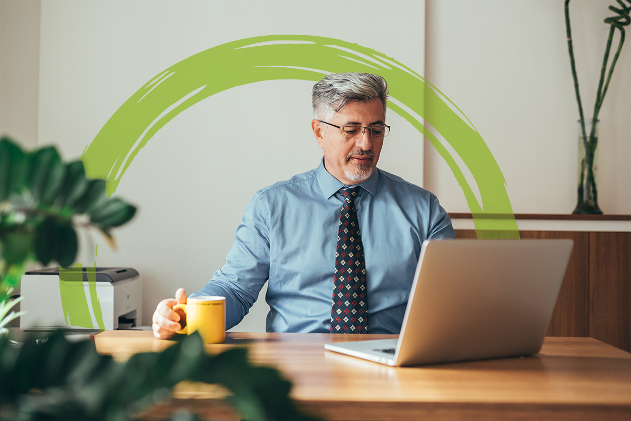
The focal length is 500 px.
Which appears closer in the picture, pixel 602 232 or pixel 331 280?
pixel 331 280

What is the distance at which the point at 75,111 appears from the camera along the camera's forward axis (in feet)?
9.50

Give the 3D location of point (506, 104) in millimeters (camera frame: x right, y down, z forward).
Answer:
(1151, -635, 2986)

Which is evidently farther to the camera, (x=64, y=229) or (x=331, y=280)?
(x=331, y=280)

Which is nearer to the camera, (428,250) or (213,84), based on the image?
(428,250)

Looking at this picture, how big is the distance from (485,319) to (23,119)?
9.47 feet

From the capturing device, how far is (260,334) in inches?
51.4

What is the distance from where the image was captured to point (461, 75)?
297 cm

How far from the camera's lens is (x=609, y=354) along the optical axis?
114cm

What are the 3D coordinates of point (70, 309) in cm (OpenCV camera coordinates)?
(-130, 52, 263)

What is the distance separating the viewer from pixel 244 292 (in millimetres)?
1763

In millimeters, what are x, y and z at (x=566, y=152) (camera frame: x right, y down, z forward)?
(1513, -350, 2986)

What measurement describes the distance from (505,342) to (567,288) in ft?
6.08

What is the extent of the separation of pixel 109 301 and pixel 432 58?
7.43ft

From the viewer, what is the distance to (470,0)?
2963 mm

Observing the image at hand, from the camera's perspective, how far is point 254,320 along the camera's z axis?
2906 millimetres

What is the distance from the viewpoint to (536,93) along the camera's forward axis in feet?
9.80

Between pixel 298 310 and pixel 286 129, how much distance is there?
1.40 meters

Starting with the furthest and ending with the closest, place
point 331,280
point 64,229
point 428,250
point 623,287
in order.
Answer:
point 623,287
point 331,280
point 428,250
point 64,229

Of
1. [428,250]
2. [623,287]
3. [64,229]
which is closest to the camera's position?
[64,229]

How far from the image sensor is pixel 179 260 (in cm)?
290

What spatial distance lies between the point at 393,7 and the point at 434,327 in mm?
2432

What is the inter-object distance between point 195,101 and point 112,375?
2791 mm
